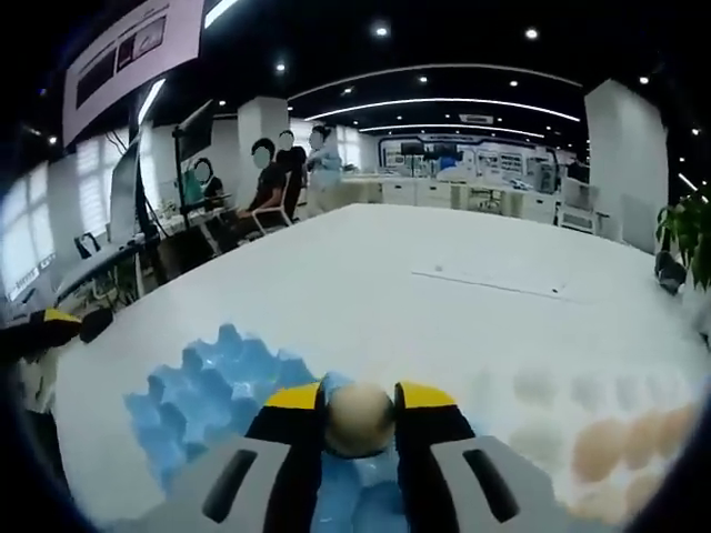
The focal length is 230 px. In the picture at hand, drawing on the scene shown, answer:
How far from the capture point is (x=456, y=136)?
4674mm

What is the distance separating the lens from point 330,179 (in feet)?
9.112

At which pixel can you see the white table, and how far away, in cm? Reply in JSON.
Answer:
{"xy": [446, 311], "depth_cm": 26.3}

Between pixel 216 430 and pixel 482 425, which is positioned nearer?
pixel 216 430

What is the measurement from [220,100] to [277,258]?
468.3 cm

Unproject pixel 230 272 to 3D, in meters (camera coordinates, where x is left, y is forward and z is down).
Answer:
(0.257, 0.418, -0.004)

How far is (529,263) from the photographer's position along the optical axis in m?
0.363

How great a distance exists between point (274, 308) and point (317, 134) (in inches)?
116.88

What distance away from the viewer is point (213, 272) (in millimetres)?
425

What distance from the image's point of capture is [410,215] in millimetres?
739

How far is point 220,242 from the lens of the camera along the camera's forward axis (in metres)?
1.776

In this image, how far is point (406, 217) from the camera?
2.361 feet

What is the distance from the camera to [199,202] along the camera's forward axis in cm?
130.5

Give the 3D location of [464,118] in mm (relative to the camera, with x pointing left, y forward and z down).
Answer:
(-2584, 4373, -3834)

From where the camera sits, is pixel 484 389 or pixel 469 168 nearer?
pixel 484 389

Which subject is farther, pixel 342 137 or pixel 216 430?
pixel 342 137

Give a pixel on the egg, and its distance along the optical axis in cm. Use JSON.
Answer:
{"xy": [359, 419], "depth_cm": 8.7}

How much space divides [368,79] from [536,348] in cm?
481.1

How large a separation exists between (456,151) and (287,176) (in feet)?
14.584
